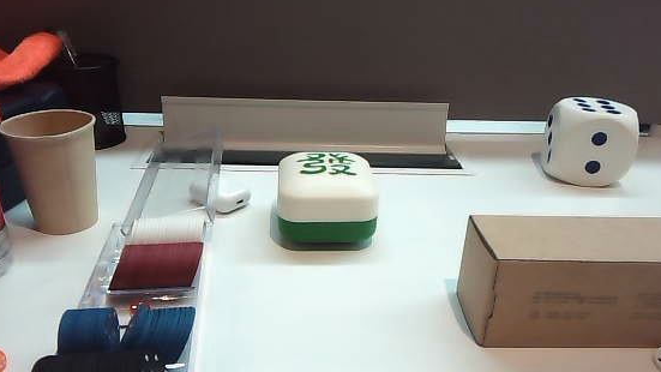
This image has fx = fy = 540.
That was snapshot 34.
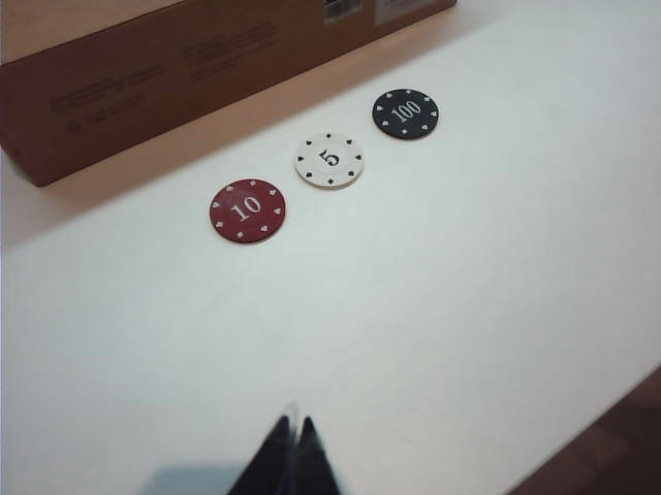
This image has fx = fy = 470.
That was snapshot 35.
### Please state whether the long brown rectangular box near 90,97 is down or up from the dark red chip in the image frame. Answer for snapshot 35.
up

